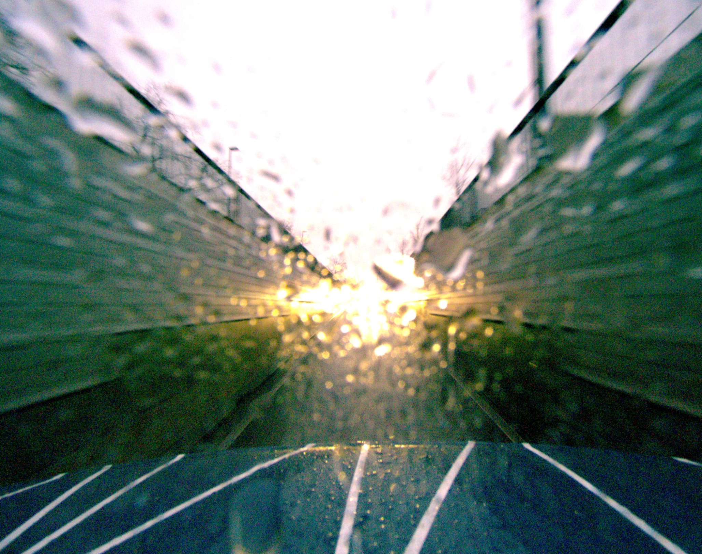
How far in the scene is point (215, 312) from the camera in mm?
5701

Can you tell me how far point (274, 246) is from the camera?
33.0ft

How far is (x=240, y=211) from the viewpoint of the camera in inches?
292

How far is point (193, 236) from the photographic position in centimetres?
502

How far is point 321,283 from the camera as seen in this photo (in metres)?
18.1

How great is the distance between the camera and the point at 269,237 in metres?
9.51

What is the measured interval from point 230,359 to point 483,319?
489 cm

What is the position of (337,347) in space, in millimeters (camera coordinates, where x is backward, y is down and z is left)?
(-8239, 1893, 327)

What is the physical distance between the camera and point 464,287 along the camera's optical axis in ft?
21.8

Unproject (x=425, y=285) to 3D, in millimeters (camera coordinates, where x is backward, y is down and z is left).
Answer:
(-11393, 314, -2811)

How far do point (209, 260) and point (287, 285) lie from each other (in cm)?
507

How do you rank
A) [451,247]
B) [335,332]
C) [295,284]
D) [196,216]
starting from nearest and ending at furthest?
[196,216], [451,247], [335,332], [295,284]

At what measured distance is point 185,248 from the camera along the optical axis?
4.88 metres

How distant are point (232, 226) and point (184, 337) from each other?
9.62 ft

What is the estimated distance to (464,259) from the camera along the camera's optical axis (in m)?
6.69

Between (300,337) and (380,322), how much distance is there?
4.27 meters

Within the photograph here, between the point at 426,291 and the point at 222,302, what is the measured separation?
7.45m

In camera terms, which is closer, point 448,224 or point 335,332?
point 448,224

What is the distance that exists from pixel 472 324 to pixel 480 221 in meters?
2.03

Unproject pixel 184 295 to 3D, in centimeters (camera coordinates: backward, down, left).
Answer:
(-477, 28, 246)

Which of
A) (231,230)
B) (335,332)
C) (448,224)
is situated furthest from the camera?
(335,332)

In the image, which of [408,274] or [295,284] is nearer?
[295,284]
